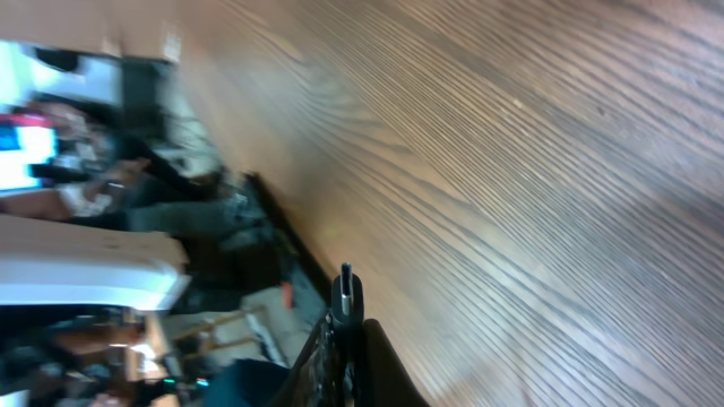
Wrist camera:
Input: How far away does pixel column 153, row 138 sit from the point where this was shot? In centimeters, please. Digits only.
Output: 299.8
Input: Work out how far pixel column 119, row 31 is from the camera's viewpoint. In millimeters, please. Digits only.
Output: 645
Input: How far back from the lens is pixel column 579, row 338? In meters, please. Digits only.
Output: 0.235
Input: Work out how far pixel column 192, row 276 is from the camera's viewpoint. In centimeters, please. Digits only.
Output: 36.7
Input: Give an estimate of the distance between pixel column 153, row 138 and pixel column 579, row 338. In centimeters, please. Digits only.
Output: 337.0
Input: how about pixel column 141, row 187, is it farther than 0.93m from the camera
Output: Yes.
